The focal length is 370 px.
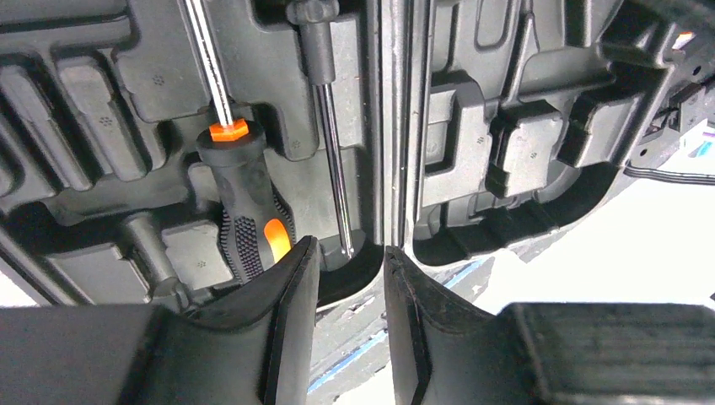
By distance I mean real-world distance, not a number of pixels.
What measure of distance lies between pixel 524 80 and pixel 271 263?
0.155 metres

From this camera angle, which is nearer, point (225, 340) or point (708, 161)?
point (225, 340)

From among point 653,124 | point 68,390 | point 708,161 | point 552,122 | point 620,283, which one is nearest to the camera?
point 68,390

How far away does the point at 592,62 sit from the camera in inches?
7.69

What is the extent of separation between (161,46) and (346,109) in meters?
0.066

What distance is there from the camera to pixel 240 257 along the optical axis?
0.159 m

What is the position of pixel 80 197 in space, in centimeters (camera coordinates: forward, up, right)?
(14.0, 0.2, -10.8)

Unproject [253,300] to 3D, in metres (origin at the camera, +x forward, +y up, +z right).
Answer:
(0.081, -0.022, -0.023)

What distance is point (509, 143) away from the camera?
0.598 ft

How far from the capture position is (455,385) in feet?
0.171

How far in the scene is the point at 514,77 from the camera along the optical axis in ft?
0.583

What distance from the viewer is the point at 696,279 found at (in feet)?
1.560

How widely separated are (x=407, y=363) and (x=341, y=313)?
7.66 inches

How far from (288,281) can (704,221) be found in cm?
48.1

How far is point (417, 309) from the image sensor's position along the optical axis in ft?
0.256

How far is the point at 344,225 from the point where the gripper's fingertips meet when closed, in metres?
0.034

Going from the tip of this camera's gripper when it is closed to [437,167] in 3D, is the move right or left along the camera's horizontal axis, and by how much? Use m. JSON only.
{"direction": "right", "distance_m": 0.043}

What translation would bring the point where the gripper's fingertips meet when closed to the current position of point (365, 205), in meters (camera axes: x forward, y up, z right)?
(0.030, 0.017, 0.007)

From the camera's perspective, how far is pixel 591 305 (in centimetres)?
3.5

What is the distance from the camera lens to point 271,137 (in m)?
0.147

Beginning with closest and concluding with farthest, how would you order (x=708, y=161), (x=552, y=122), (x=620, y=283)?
(x=552, y=122)
(x=708, y=161)
(x=620, y=283)

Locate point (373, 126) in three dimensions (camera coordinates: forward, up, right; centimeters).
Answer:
(14.7, 3.1, 0.7)

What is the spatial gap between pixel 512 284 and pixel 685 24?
0.214 metres

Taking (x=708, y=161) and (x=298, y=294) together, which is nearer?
(x=298, y=294)

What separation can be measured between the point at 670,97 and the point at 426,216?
17.8cm

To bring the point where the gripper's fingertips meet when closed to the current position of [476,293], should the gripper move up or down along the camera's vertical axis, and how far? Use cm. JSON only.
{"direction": "down", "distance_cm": 5.6}

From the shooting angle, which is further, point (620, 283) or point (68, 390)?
point (620, 283)
